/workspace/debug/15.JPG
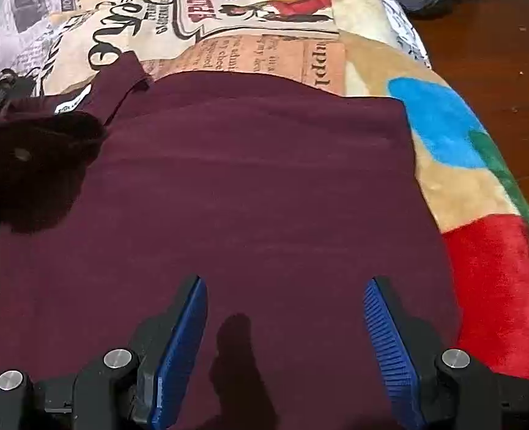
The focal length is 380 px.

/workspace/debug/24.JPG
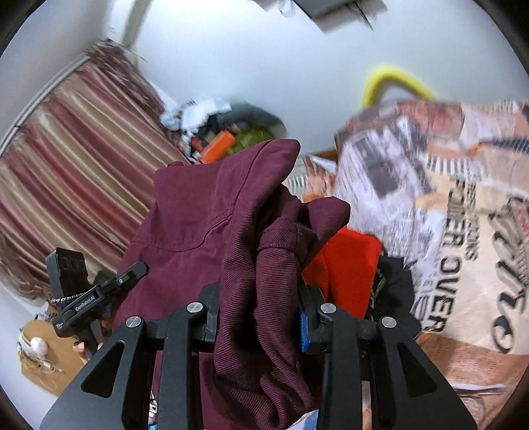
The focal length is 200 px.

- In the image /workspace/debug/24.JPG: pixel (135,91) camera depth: 135 centimeters.
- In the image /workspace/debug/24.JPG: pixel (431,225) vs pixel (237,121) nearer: Pixel (431,225).
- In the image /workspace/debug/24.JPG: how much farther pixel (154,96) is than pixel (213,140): 22 centimeters.
